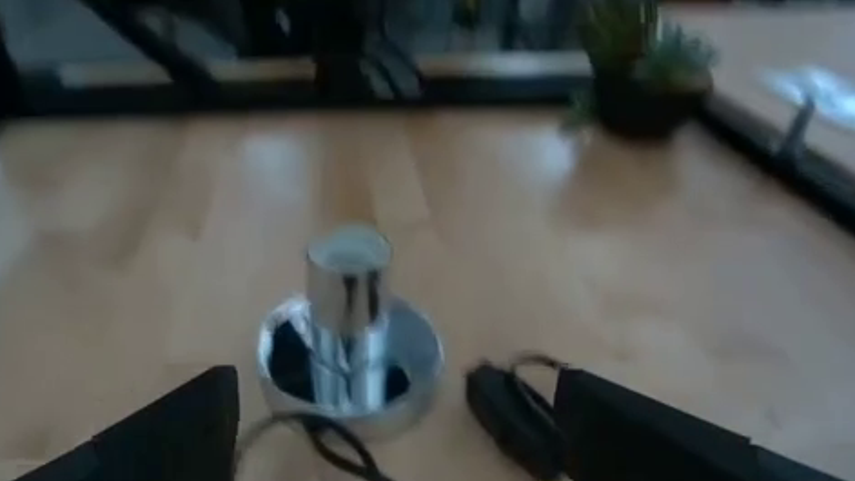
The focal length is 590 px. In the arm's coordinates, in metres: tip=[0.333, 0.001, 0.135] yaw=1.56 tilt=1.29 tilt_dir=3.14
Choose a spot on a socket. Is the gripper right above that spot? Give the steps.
Socket: at (351, 329)
Spot straight below the gripper: below the image
Offset right in the image ≈ -0.007 m
Offset up in the image ≈ 0.131 m
Image right, in the arm's axes = (cos(yaw), sin(yaw)) = (cos(1.56), sin(1.56)) = (0.011, 1.000)
Image up, in the arm's axes = (-sin(yaw), cos(yaw)) = (-1.000, 0.011)
Move = offset right * image right + offset up * image up = -0.007 * (0.011, 1.000) + 0.131 * (-1.000, 0.011) = (-0.131, -0.006) m
Target = tip + move = (0.333, 0.001) + (-0.131, -0.006) = (0.202, -0.005) m
Distance to move = sqrt((-0.131)^2 + (-0.006)^2) = 0.131 m
Lined up (within 0.02 m)? 0.131 >= 0.02, so no
